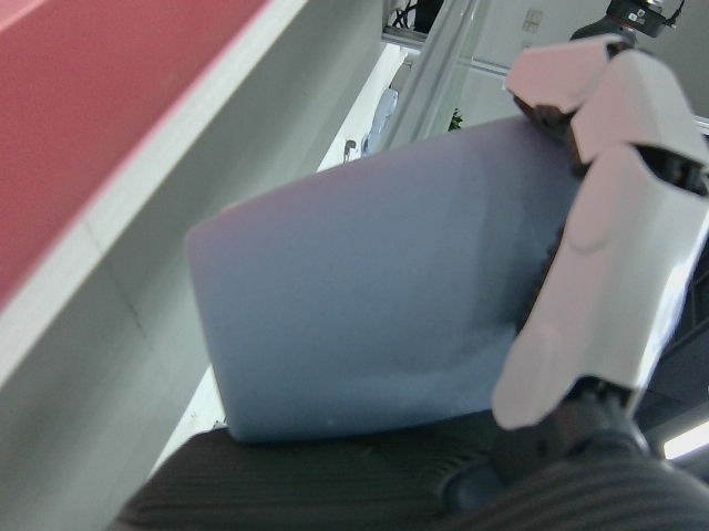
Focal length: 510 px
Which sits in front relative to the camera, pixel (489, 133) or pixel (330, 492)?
It looks like pixel (330, 492) is nearer.
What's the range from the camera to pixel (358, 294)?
Its depth is about 100 mm.
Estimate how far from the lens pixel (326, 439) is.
I'd estimate 101 mm.
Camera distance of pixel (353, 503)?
It's roughly 74 mm from the lens.
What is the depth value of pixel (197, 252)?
Somewhere near 105 mm.
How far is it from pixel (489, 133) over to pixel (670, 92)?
It's about 36 mm.
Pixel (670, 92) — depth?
Roughly 83 mm.
